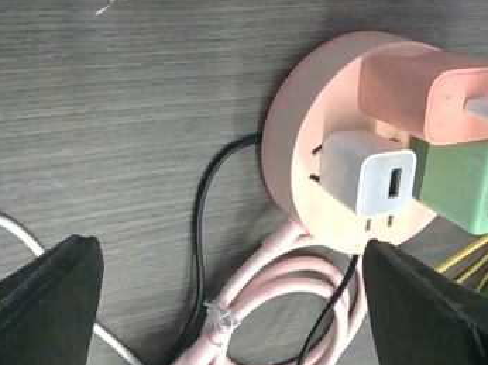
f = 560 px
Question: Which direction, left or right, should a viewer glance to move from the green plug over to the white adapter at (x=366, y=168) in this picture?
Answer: Left

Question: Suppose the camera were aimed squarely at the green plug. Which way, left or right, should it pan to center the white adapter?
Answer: Left

